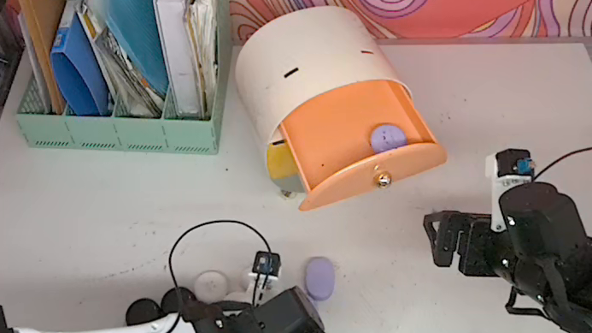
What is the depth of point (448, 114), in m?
1.117
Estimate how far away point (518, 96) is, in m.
1.152
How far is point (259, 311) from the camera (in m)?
0.658
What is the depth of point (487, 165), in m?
0.738
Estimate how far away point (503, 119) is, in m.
1.114
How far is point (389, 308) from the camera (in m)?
0.898
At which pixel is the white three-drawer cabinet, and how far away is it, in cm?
(285, 62), 92.1 cm
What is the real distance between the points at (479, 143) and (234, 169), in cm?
42.4
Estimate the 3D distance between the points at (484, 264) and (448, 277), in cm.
23.3
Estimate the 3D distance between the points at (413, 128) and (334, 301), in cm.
27.4
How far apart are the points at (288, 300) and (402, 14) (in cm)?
71.3
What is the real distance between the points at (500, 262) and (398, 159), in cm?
16.8
